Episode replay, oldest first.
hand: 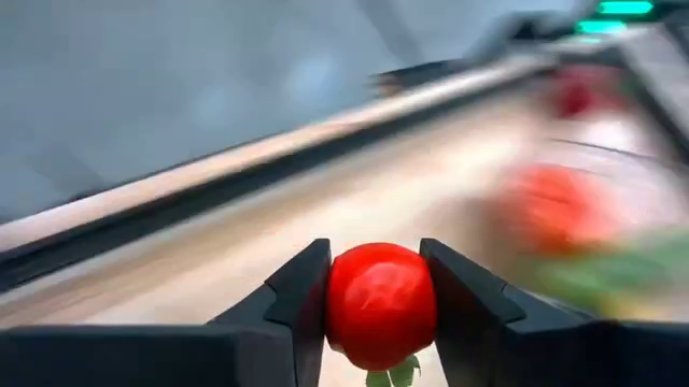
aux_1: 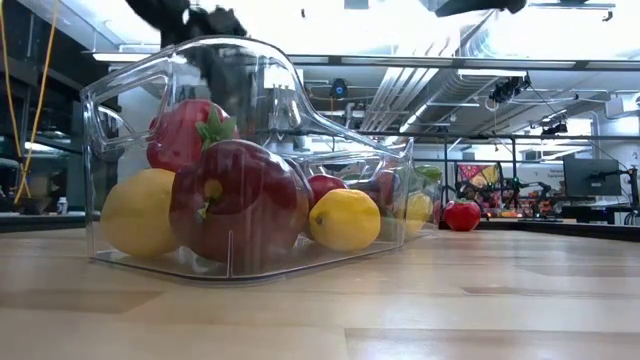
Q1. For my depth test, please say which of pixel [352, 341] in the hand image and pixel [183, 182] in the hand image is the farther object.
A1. Pixel [183, 182] in the hand image

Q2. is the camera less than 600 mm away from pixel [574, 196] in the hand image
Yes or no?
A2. Yes

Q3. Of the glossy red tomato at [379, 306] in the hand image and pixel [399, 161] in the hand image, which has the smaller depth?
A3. The glossy red tomato at [379, 306] in the hand image

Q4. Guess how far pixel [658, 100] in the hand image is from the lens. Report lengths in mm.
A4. Approx. 492 mm

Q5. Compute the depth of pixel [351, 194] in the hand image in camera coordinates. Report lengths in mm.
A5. Approx. 312 mm

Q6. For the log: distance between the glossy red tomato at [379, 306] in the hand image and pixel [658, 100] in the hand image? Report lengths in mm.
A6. Approx. 620 mm

